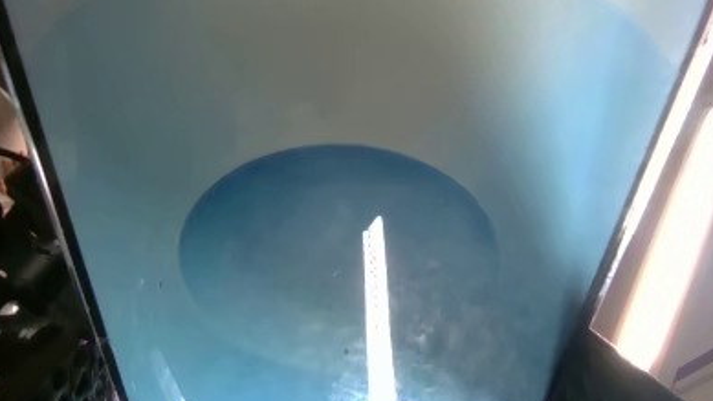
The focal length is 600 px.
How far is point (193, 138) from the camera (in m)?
0.066
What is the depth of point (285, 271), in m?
0.077
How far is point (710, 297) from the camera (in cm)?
226.2
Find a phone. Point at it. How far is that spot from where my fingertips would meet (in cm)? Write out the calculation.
Where the fingertips would meet: at (327, 350), depth ≈ 9.5 cm
Phone: at (354, 74), depth ≈ 6.2 cm
Forward = object depth - fingertip depth = 6.2 - 9.5 = -3.3 cm
Right of the fingertips ≈ 0.3 cm
Down from the fingertips ≈ -4.1 cm
Distance = √(forward² + right² + down²) = √((-3.3)² + 0.3² + (-4.1)²) = 5.3 cm
